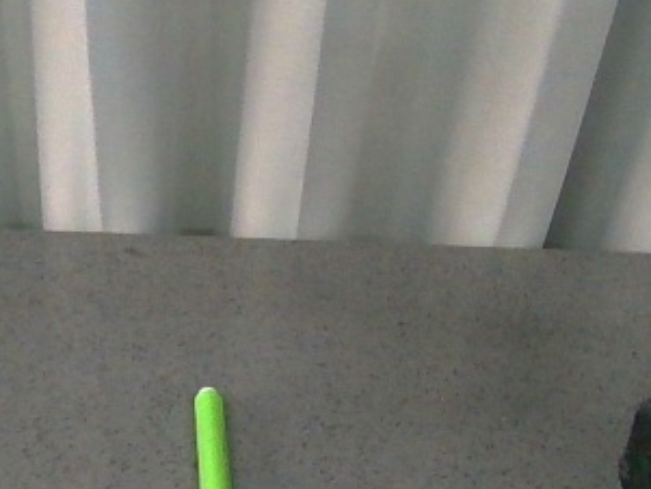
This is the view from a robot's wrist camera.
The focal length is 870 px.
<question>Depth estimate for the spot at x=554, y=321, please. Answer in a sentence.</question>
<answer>In this image, the depth of the spot at x=554, y=321 is roughly 62.2 centimeters.</answer>
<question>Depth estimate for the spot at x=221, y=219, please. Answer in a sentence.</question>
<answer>In this image, the depth of the spot at x=221, y=219 is roughly 68.5 centimeters.</answer>
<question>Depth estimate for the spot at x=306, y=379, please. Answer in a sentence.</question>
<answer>In this image, the depth of the spot at x=306, y=379 is roughly 52.9 centimeters.</answer>
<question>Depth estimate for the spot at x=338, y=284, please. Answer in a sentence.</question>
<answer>In this image, the depth of the spot at x=338, y=284 is roughly 62.7 centimeters.</answer>
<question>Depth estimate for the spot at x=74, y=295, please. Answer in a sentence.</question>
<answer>In this image, the depth of the spot at x=74, y=295 is roughly 57.4 centimeters.</answer>
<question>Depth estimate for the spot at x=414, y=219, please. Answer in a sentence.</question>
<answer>In this image, the depth of the spot at x=414, y=219 is roughly 72.3 centimeters.</answer>
